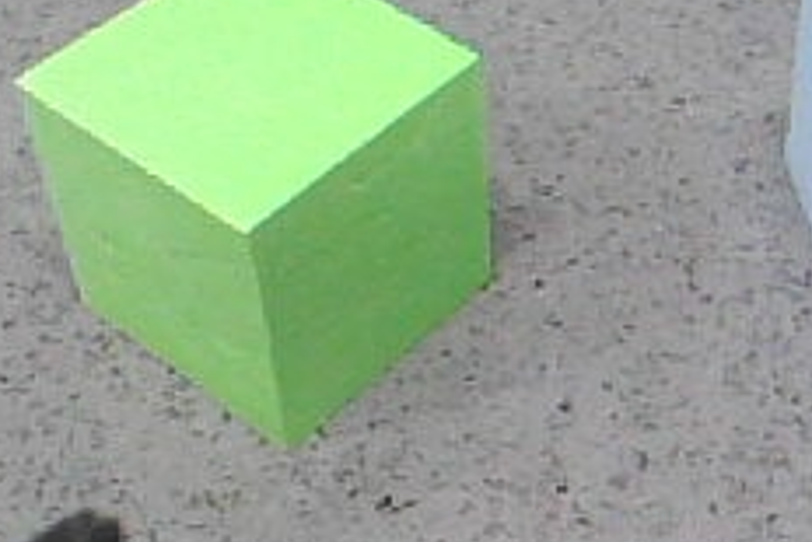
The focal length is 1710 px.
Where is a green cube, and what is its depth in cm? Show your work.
Pixel: (260, 141)
Edges: (135, 8), (418, 336)
Size in the image = √((418 - 135)² + (336 - 8)²) = 433 px
Real size ≈ 8.3 cm
Depth = focal length · real size / size in the image = 1710 · 8.3 / 433 = 32.8 cm
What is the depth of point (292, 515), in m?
0.321
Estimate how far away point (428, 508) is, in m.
0.323
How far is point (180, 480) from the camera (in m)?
0.326
